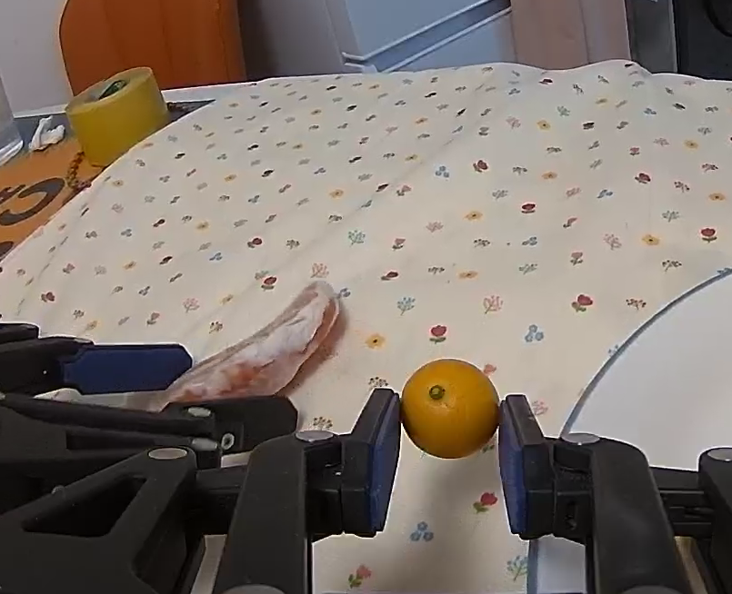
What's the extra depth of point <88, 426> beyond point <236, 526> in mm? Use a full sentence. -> The depth offset of point <88, 426> relative to point <236, 526> is 94 mm.
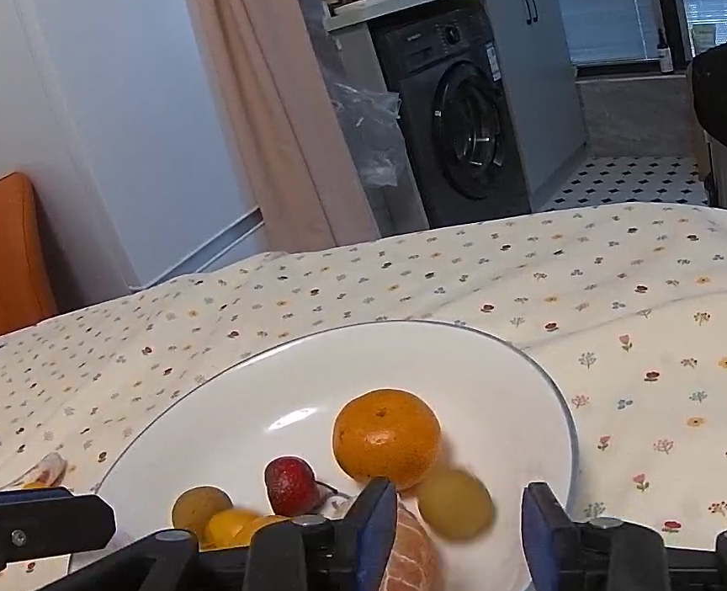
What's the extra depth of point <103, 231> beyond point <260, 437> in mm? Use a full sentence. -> The depth offset of point <103, 231> relative to point <260, 437> is 772 mm.
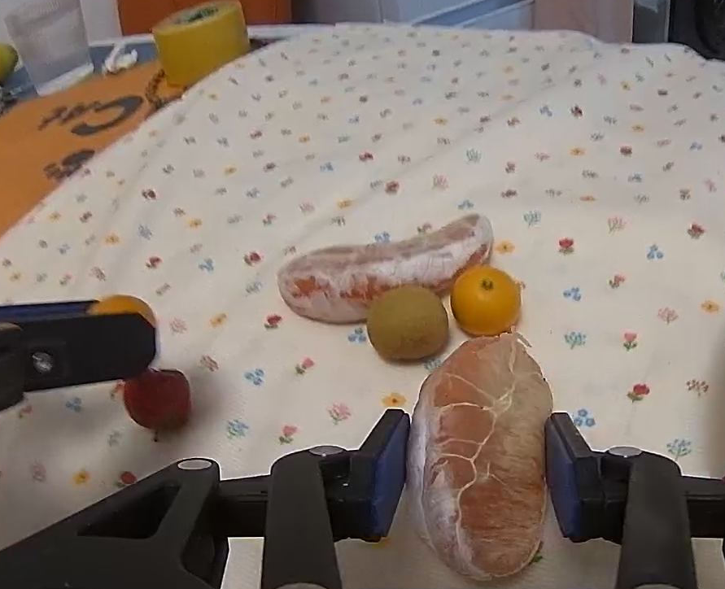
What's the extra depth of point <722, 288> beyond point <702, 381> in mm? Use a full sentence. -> The depth offset of point <722, 288> relative to point <702, 381> is 27 mm.
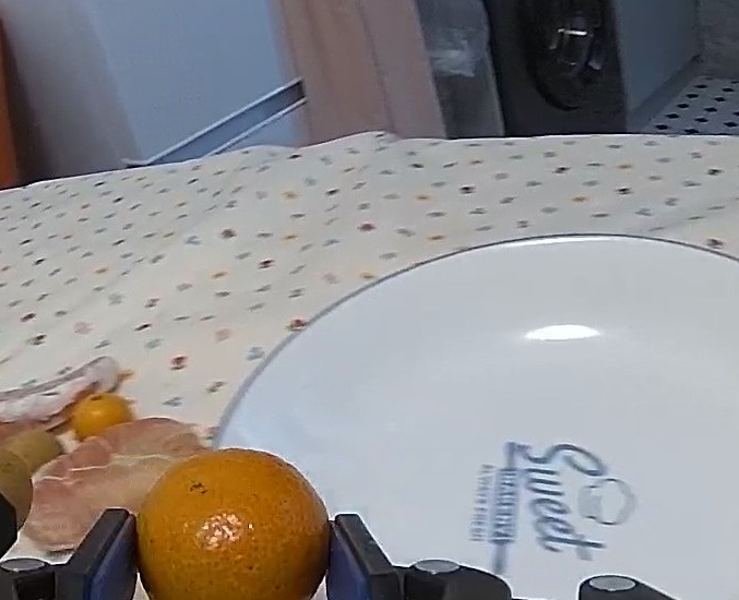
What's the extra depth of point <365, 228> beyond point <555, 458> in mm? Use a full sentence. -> The depth offset of point <365, 228> relative to point <555, 458> is 161 mm.
